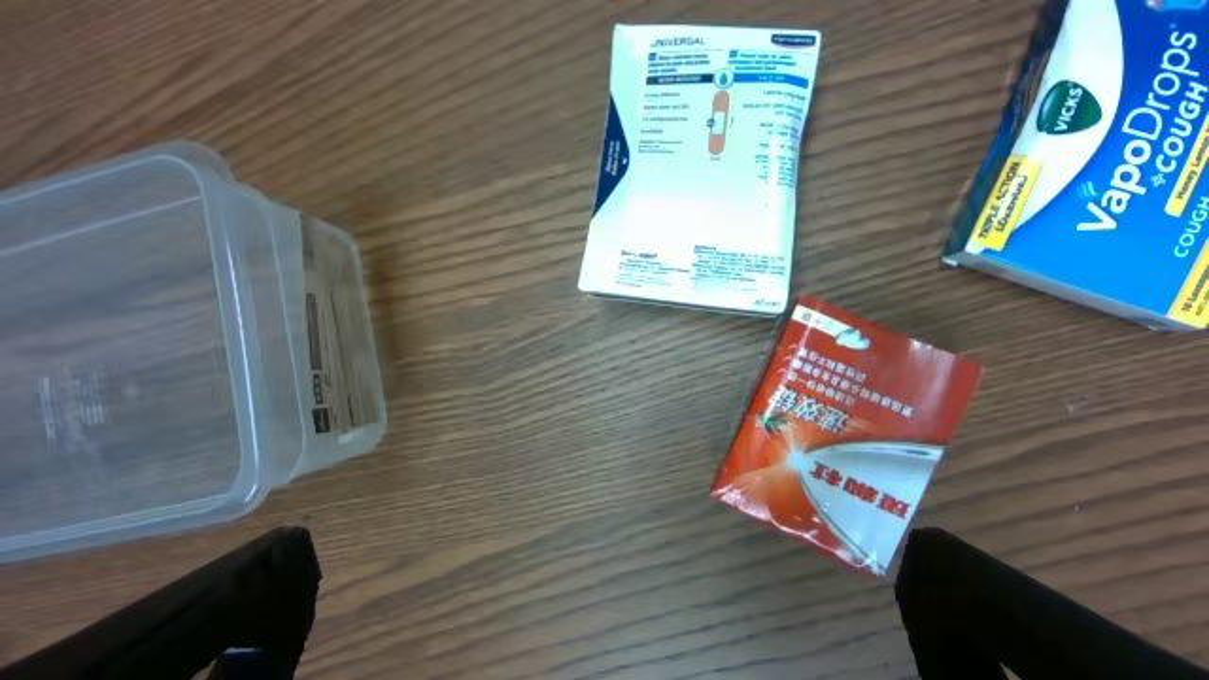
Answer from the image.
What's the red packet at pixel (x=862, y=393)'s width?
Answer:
6.8 cm
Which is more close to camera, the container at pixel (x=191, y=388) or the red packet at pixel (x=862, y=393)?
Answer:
the red packet
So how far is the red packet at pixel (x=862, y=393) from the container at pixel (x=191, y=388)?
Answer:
33.3 cm
